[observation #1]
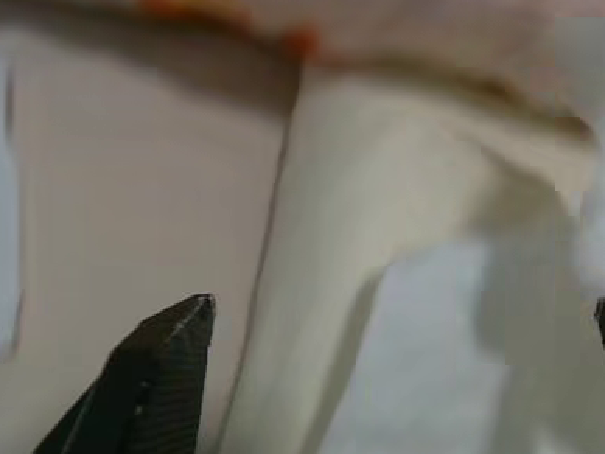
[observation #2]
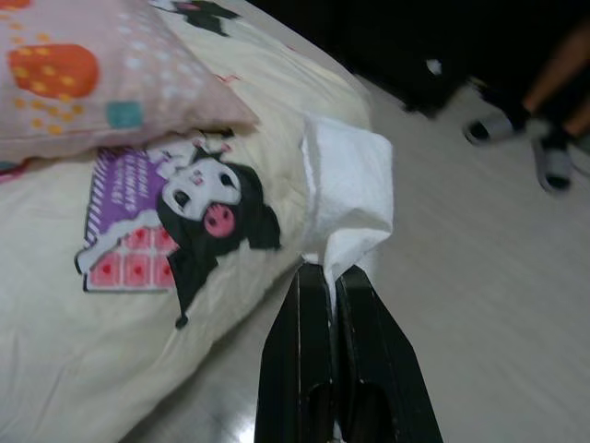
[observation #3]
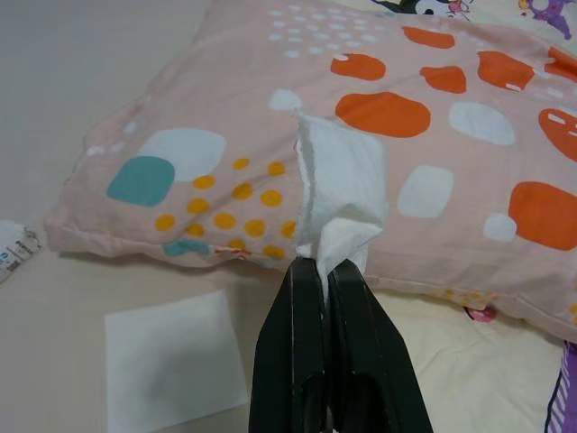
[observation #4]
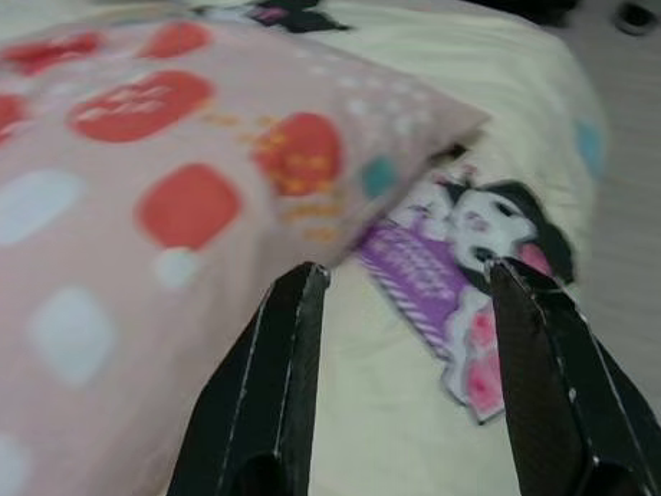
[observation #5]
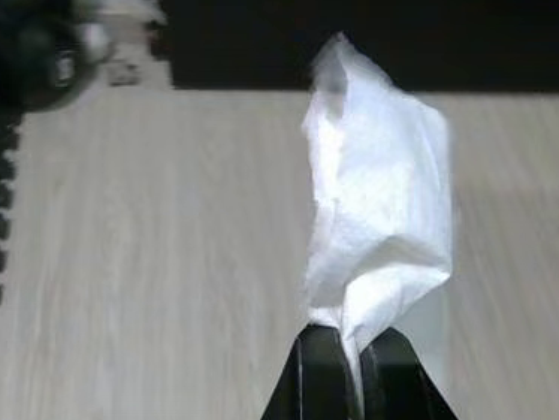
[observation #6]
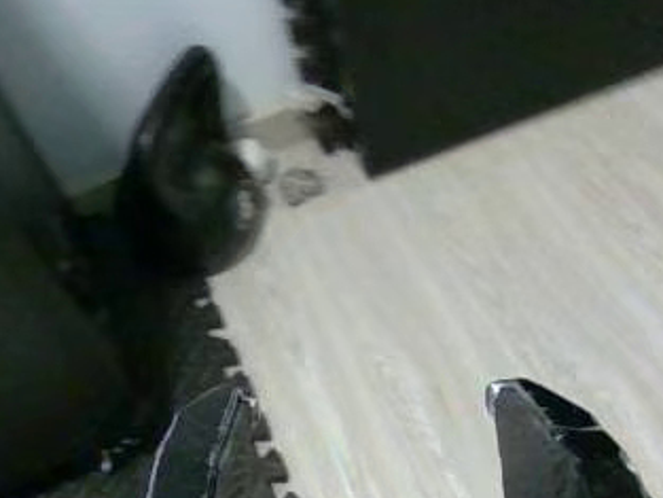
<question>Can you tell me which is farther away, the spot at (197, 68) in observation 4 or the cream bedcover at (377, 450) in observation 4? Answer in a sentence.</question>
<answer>Comparing the spot at (197, 68) in observation 4 with the cream bedcover at (377, 450) in observation 4, the object at greater depth is the spot at (197, 68) in observation 4.</answer>
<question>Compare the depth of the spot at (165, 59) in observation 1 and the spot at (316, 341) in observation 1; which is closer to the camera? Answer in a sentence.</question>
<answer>Between the spot at (165, 59) in observation 1 and the spot at (316, 341) in observation 1, the lens is nearest to the spot at (316, 341) in observation 1.</answer>
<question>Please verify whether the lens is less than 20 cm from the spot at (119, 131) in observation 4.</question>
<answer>no</answer>
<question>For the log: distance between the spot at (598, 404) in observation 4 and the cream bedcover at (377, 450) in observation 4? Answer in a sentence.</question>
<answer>The spot at (598, 404) in observation 4 and the cream bedcover at (377, 450) in observation 4 sit about 33.5 cm from each other.</answer>
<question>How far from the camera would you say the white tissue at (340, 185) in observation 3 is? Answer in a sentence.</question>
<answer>The depth of the white tissue at (340, 185) in observation 3 is 9.9 cm.</answer>
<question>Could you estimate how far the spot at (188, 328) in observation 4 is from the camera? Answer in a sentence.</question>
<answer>The distance between the lens and the spot at (188, 328) in observation 4 is 36.2 cm.</answer>
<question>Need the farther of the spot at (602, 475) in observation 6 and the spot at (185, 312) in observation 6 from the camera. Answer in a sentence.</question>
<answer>Between the spot at (602, 475) in observation 6 and the spot at (185, 312) in observation 6, the greater distance from the camera belongs to the spot at (185, 312) in observation 6.</answer>
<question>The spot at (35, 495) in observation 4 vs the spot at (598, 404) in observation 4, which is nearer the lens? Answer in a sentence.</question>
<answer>The spot at (35, 495) in observation 4 and the spot at (598, 404) in observation 4 differ in depth, and the closer of them is the spot at (598, 404) in observation 4.</answer>
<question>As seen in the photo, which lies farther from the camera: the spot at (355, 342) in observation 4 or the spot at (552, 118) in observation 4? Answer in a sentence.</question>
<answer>For the spot at (355, 342) in observation 4 versus the spot at (552, 118) in observation 4, the deeper object is the spot at (552, 118) in observation 4.</answer>
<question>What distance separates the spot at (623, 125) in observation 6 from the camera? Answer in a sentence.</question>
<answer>The spot at (623, 125) in observation 6 appears at a camera distance of 102.4 cm.</answer>
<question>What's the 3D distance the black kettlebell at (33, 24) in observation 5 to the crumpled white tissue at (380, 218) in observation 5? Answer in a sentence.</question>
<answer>The real-world distance between the black kettlebell at (33, 24) in observation 5 and the crumpled white tissue at (380, 218) in observation 5 is approximately 98.5 cm.</answer>
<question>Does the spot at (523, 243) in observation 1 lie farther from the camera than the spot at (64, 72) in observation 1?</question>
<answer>no</answer>
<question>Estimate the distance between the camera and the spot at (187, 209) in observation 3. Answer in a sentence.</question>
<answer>Seen from the camera, the spot at (187, 209) in observation 3 lies at a depth of 27.6 cm.</answer>
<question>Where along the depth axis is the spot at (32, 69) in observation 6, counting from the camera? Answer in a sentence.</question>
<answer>The spot at (32, 69) in observation 6 lies at roughly 97.0 cm from the camera.</answer>
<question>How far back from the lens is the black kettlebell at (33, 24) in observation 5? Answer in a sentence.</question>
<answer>The range from the camera to the black kettlebell at (33, 24) in observation 5 is 95.3 cm.</answer>
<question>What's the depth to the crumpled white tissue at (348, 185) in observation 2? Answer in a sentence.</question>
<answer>Relative to the camera, the crumpled white tissue at (348, 185) in observation 2 sits at a depth of 10.3 cm.</answer>
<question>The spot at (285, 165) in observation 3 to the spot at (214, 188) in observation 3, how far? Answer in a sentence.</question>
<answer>The spot at (285, 165) in observation 3 and the spot at (214, 188) in observation 3 sit about 5.6 cm from each other.</answer>
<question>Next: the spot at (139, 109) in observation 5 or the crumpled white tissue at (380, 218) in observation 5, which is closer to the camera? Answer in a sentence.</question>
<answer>Weighing the spot at (139, 109) in observation 5 against the crumpled white tissue at (380, 218) in observation 5 for camera distance, the nearer is the crumpled white tissue at (380, 218) in observation 5.</answer>
